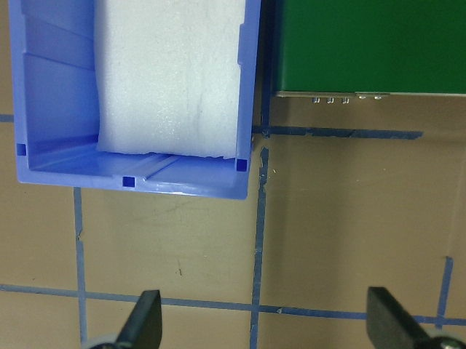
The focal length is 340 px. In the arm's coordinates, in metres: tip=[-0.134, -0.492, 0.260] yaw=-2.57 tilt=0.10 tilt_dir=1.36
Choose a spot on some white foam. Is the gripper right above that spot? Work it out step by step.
White foam: pixel (167, 68)
Spot straight below the gripper: (260, 185)
Offset right in the image ≈ -0.104 m
Offset up in the image ≈ 0.138 m
Image right, in the arm's axes = (cos(yaw), sin(yaw)) = (cos(-2.57), sin(-2.57)) = (-0.841, -0.541)
Image up, in the arm's axes = (-sin(yaw), cos(yaw)) = (0.541, -0.841)
Move = offset right × image right + offset up × image up = -0.104 × (-0.841, -0.541) + 0.138 × (0.541, -0.841) = (0.162, -0.060) m
Goal = tip + move = (-0.134, -0.492) + (0.162, -0.060) = (0.028, -0.552) m
Length of the move = √(0.162² + (-0.060)²) = 0.173 m
Lined up (within 0.02 m)? 0.173 ≥ 0.02, so no
